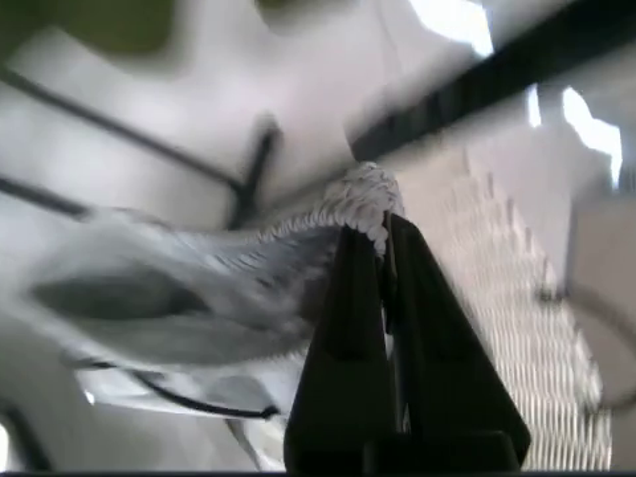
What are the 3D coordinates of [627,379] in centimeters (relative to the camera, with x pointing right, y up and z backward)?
(70.2, -32.0, -92.3)

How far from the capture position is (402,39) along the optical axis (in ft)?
3.107

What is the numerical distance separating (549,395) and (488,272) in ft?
0.527

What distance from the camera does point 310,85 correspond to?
2.754ft

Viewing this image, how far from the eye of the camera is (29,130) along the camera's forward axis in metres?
0.644

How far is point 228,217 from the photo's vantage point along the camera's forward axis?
0.744 metres

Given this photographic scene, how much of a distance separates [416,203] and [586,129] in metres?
1.040

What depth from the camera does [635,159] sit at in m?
1.205

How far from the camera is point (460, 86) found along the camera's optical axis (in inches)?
9.19

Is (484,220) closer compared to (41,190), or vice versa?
(484,220)

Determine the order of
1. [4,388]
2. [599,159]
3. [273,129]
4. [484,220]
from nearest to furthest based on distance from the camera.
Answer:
[484,220] < [4,388] < [273,129] < [599,159]

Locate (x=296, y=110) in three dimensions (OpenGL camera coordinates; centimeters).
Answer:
(-4.0, 24.4, -81.8)

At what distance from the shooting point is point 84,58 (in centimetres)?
68.5

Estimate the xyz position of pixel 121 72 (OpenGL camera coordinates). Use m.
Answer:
(-0.319, 0.271, -0.707)

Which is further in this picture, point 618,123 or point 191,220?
point 618,123

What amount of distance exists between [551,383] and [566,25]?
16.67 inches

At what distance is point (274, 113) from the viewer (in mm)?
800

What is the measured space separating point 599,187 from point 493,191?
3.358ft

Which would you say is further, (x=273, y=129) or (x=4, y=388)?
(x=273, y=129)

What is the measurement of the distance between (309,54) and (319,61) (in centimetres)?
2.4

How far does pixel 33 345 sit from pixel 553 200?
1.183m

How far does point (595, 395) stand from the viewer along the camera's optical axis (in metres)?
0.431

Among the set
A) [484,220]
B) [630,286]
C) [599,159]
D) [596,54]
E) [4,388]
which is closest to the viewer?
[596,54]
